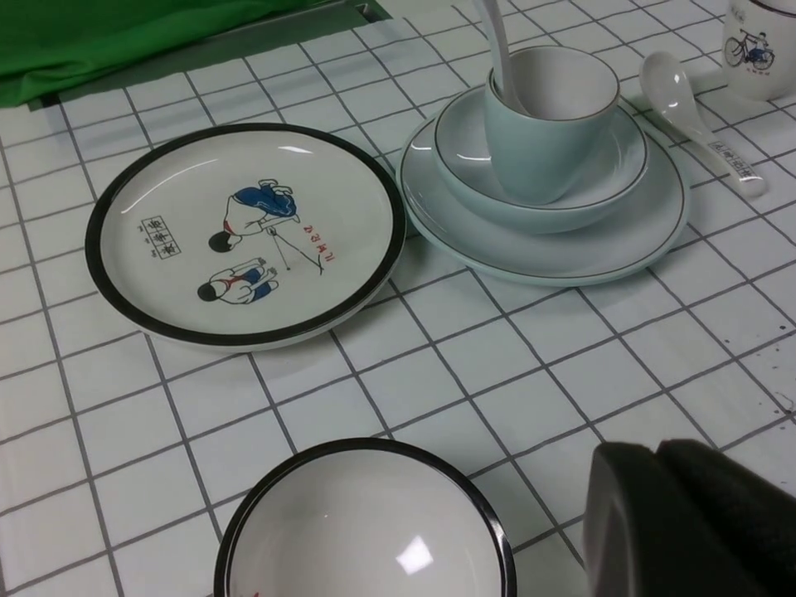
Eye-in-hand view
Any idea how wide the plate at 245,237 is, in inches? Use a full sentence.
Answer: Edge to edge, the plate at 245,237 spans 7.3 inches.
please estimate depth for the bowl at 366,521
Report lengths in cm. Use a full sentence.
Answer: The z-distance from the camera to the bowl at 366,521 is 32.8 centimetres.
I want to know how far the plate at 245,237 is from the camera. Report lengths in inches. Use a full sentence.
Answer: In camera coordinates, the plate at 245,237 has a depth of 18.2 inches.
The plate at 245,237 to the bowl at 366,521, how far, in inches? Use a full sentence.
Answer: The distance separating the plate at 245,237 and the bowl at 366,521 is roughly 8.1 inches.
